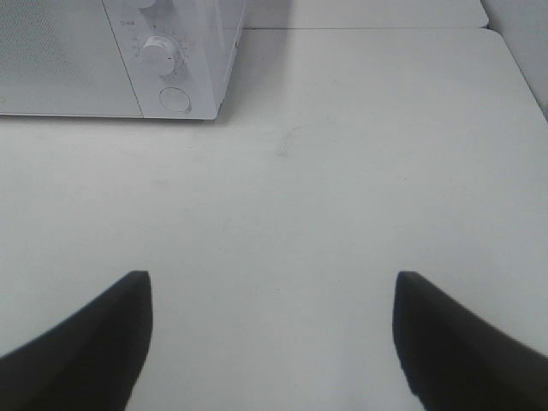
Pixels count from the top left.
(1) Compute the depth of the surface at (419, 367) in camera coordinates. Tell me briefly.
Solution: Close to 10.4 centimetres.
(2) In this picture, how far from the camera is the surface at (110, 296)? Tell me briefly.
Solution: Somewhere near 9.9 centimetres.
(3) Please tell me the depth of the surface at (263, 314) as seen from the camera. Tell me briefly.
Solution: 37.2 centimetres, roughly.
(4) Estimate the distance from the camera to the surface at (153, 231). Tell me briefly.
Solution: 43.7 centimetres or so.
